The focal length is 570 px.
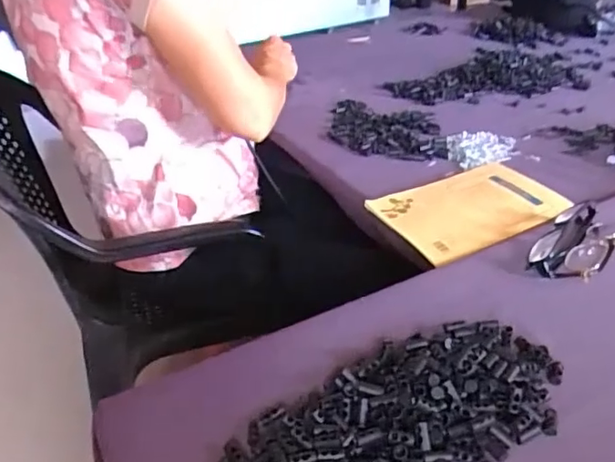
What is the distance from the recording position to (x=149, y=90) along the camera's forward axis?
73.9cm

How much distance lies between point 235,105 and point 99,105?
0.175m

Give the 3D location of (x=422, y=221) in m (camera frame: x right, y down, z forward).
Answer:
(0.131, -0.010, 0.639)

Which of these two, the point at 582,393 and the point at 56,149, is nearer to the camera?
the point at 582,393

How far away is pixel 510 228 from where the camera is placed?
631 millimetres

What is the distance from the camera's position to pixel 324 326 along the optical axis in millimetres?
487

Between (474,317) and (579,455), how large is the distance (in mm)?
141

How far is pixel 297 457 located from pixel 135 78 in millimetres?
539

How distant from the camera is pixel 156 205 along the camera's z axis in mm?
769

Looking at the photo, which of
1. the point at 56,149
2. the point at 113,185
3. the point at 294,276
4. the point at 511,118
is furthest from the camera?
the point at 56,149

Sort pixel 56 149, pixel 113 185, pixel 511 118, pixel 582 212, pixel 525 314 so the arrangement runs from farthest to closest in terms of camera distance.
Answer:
pixel 56 149
pixel 511 118
pixel 113 185
pixel 582 212
pixel 525 314

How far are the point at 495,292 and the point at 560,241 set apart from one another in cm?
10.5

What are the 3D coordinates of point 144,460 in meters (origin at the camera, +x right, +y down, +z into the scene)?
(-0.109, 0.154, 0.380)

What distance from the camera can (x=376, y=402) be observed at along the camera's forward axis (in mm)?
389

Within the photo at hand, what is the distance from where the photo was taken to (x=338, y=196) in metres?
0.761

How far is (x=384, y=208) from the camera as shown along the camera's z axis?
670mm

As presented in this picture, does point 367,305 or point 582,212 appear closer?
point 367,305

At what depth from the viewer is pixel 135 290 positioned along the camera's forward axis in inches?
32.89

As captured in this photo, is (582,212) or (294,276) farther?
(294,276)

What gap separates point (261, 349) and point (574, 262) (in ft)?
1.035

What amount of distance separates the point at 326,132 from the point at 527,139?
31.0 cm

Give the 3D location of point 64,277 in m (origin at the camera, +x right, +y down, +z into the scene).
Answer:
(-0.333, 0.064, 0.796)

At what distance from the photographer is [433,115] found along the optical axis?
0.930 m
